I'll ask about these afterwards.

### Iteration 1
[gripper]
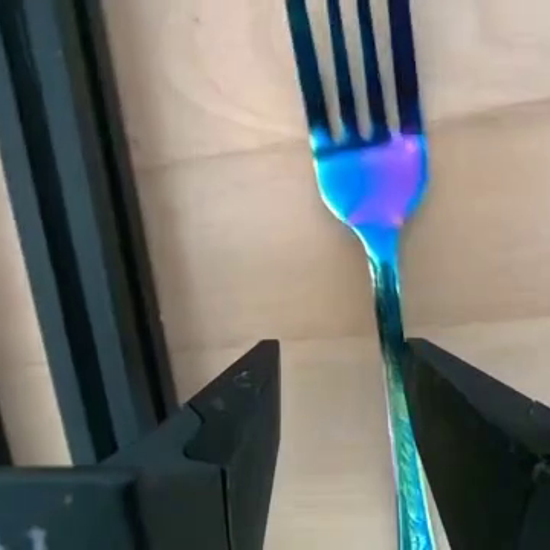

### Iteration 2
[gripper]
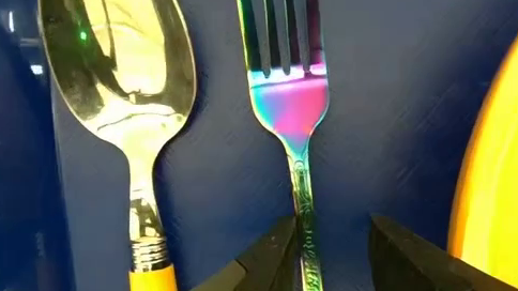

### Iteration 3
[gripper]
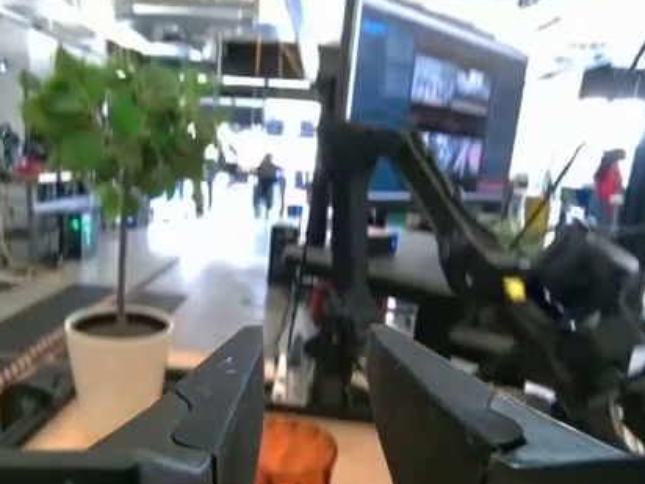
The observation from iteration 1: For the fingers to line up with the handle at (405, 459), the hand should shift 1.8 cm to the right.
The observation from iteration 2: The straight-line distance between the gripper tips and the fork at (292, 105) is 4.3 cm.
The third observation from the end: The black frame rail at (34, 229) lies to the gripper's left.
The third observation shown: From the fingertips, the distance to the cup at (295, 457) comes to 38.0 cm.
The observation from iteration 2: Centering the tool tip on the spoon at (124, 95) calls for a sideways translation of 6.6 cm to the left.
